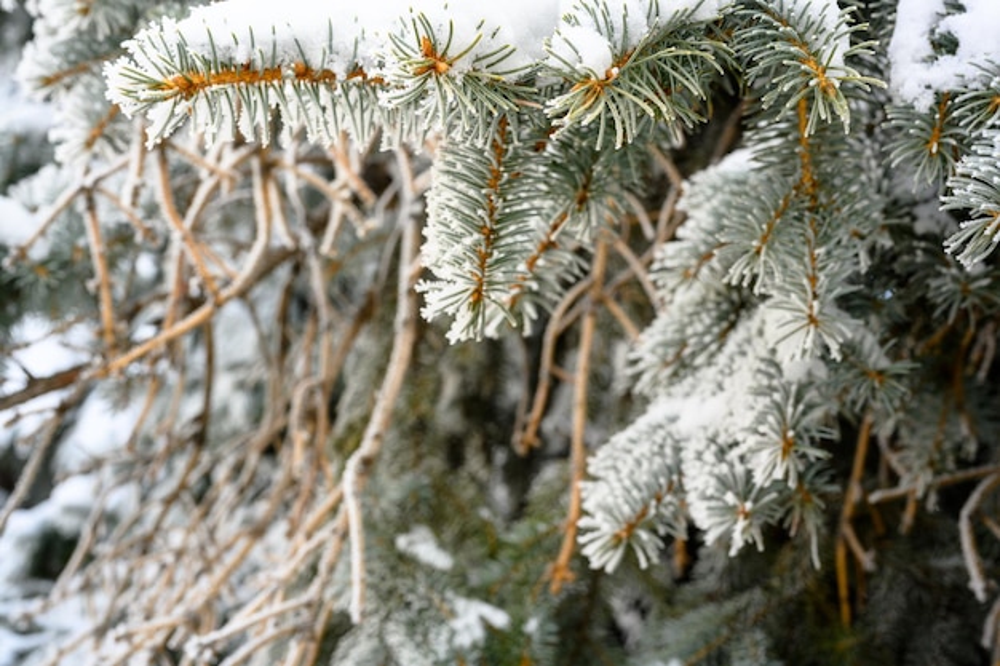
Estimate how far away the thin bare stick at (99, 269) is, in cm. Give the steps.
Endpoints: (88, 190), (112, 346)
True span: about 18.3 cm
Span in pixels = sqrt((112 - 88)^2 + (346 - 190)^2) = 158 px
Focal length: about 780 px
Depth = focal length * true span / span in pixels = 780 * 18.3 / 158 = 90.3 cm
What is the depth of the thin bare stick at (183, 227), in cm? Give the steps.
Endpoints: (156, 149), (212, 294)
True span: about 17.0 cm
Span in pixels = sqrt((212 - 156)^2 + (294 - 149)^2) = 155 px
Depth = focal length * true span / span in pixels = 780 * 17.0 / 155 = 85.5 cm
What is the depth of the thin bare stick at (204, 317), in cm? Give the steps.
Endpoints: (106, 375), (289, 250)
True span: about 25.1 cm
Span in pixels = sqrt((289 - 106)^2 + (375 - 250)^2) = 222 px
Depth = focal length * true span / span in pixels = 780 * 25.1 / 222 = 88.2 cm
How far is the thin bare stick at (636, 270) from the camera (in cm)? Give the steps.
Endpoints: (614, 235), (659, 303)
True span: about 10.0 cm
Span in pixels = sqrt((659 - 614)^2 + (303 - 235)^2) = 82 px
Depth = focal length * true span / span in pixels = 780 * 10.0 / 82 = 95.1 cm
